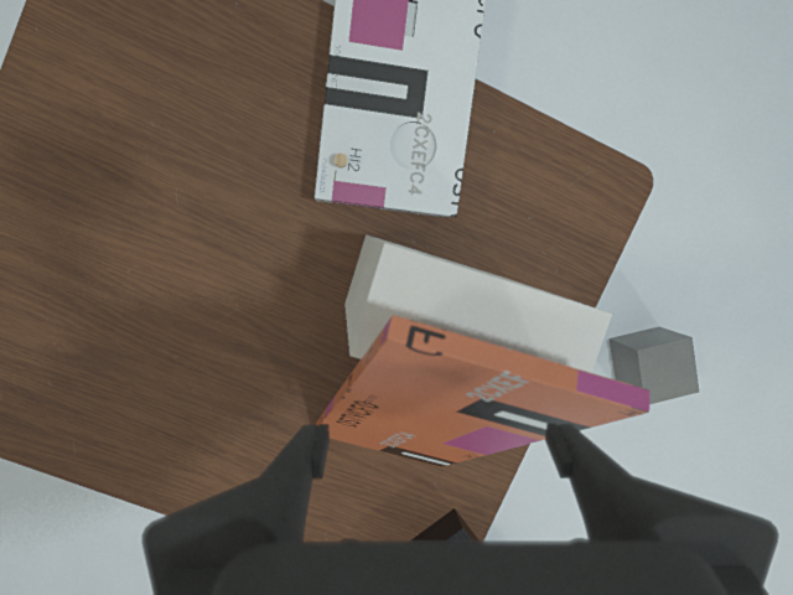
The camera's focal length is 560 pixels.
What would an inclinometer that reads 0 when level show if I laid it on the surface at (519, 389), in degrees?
approx. 60°
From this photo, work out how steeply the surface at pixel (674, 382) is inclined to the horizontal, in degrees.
approx. 0°
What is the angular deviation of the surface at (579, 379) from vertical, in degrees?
approx. 60°
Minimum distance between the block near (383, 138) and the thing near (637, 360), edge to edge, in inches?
approx. 6 inches
